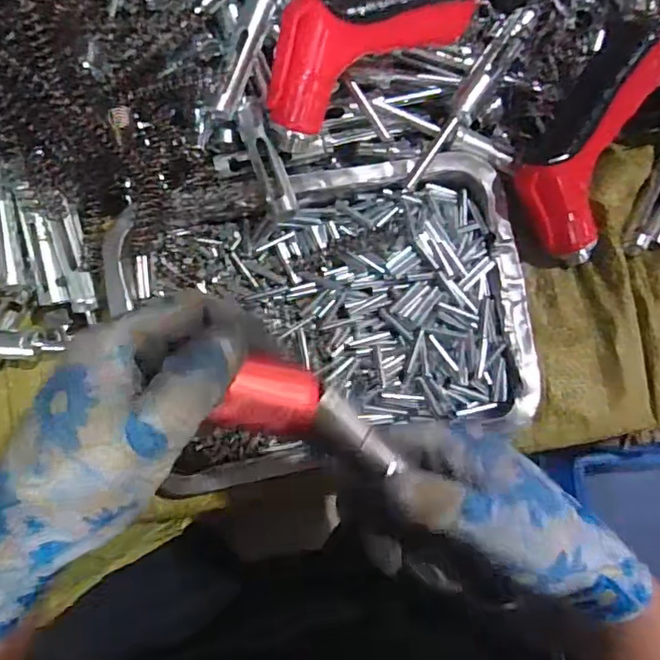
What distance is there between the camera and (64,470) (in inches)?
7.56

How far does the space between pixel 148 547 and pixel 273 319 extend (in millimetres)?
209

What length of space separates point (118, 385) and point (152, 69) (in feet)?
0.72

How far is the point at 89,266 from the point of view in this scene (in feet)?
1.09

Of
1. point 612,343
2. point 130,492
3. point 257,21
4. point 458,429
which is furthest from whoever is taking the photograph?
point 612,343

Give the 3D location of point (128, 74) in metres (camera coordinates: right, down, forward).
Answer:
(-0.120, -0.152, 0.323)

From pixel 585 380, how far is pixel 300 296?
19.5cm

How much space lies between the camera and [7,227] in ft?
1.07

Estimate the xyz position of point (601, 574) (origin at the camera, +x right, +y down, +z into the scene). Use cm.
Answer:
(12.9, 11.6, 26.8)

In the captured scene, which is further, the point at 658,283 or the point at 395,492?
the point at 658,283

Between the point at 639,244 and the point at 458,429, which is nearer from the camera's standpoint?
the point at 458,429

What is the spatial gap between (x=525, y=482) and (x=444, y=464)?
0.120 feet

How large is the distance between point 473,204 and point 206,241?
176 millimetres

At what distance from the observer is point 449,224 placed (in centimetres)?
36.2

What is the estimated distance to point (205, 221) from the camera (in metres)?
0.35

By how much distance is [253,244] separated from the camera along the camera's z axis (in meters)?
0.35

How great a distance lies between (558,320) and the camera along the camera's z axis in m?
0.38

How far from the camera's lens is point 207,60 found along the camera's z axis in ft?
1.10

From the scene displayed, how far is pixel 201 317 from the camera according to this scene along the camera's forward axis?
0.743 feet

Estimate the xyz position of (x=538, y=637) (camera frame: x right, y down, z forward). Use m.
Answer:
(0.128, 0.189, 0.345)

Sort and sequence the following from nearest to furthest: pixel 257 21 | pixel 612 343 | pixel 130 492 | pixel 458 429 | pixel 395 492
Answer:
pixel 130 492, pixel 395 492, pixel 458 429, pixel 257 21, pixel 612 343

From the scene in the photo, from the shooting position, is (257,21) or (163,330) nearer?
(163,330)

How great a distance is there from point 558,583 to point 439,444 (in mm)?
80
